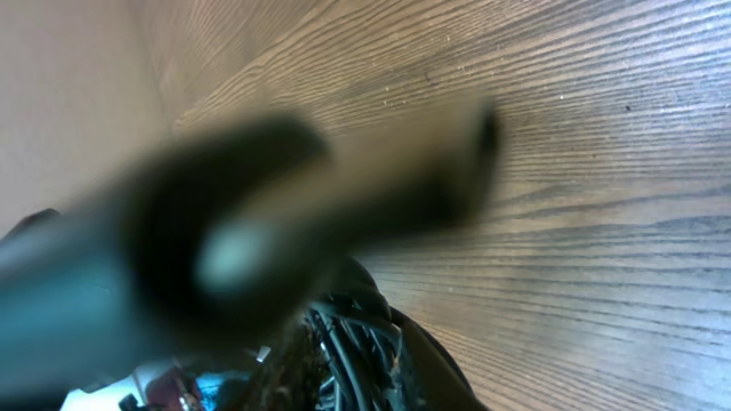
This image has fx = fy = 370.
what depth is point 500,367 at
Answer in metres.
0.270m
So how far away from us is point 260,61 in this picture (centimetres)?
42.1cm
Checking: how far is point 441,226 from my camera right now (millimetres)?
278mm
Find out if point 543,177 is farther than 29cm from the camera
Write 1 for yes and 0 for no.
0
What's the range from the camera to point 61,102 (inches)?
28.0in
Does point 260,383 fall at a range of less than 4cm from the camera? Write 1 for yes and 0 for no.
0
